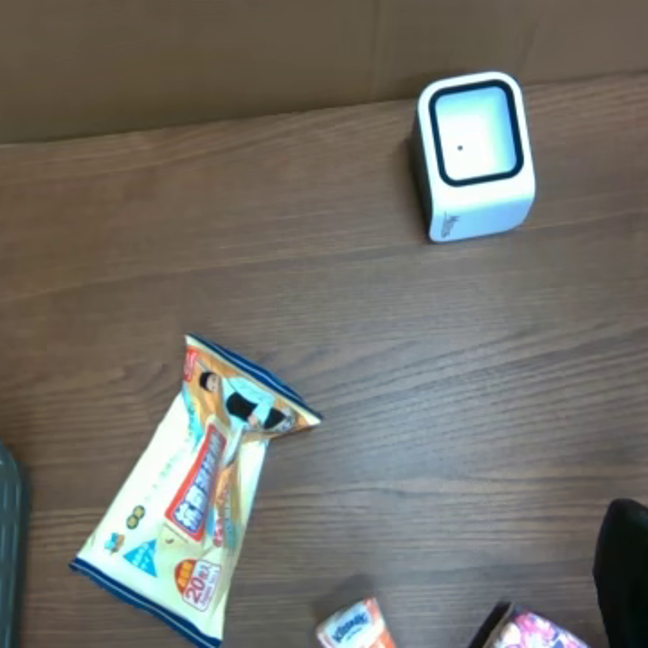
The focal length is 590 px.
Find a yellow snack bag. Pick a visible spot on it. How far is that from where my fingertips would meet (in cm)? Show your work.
Where the fingertips would meet: pixel (273, 532), depth ≈ 9.5 cm
Yellow snack bag: pixel (159, 555), depth ≈ 46.2 cm
Ahead = object depth - fingertip depth = 46.2 - 9.5 = 36.7 cm
Right of the fingertips ≈ -9.4 cm
Down from the fingertips ≈ 14.8 cm
Straight-line distance = sqrt(ahead^2 + right^2 + down^2) = sqrt(36.7^2 + (-9.4)^2 + 14.8^2) = 40.7 cm
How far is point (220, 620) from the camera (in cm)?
45.8
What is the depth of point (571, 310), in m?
0.524
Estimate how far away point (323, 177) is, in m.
0.586
